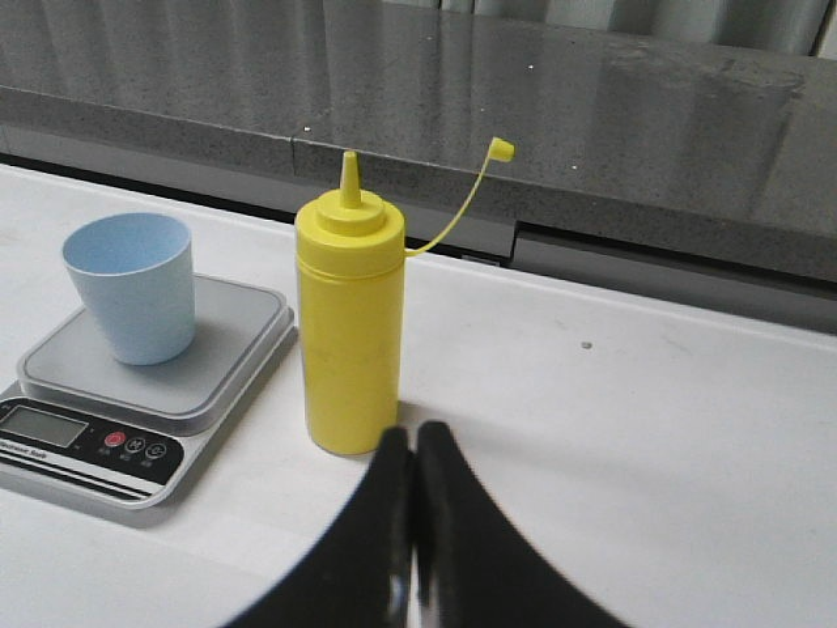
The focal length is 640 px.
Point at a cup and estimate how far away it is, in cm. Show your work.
Position in the image: (126, 261)
Opposite edges: (124, 213), (134, 363)
Apparent size = √((134 − 124)² + (363 − 213)²) = 150 px
Actual size ≈ 10.0 cm
Distance = focal length × actual size ÷ apparent size = 640 × 10.0 ÷ 150 = 42.7 cm
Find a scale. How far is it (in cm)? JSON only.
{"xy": [97, 428], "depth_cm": 41.0}
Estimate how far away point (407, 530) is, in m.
0.087
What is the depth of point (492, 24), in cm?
102.3
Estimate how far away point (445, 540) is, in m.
0.079
